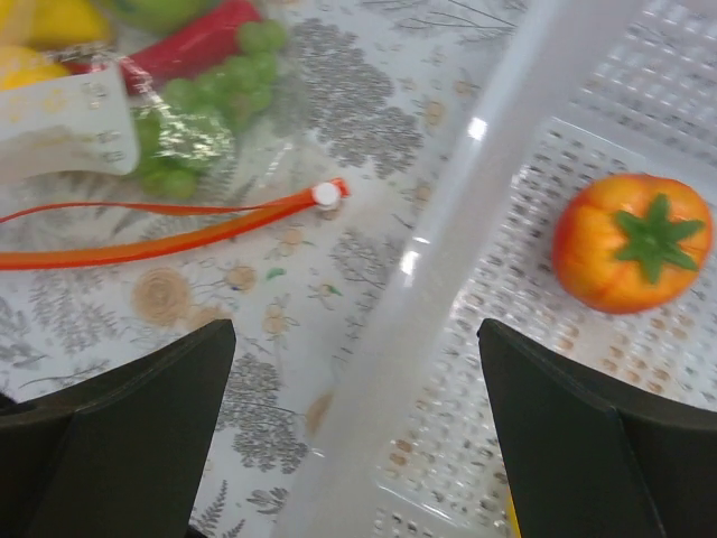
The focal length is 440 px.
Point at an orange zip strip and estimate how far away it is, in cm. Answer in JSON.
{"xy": [267, 213], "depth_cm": 29.6}
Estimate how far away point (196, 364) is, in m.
0.12
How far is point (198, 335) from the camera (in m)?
0.12
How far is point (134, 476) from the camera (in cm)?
8.6
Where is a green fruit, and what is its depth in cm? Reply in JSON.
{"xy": [262, 61], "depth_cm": 30.2}
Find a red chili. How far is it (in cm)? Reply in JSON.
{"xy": [203, 44], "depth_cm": 28.8}
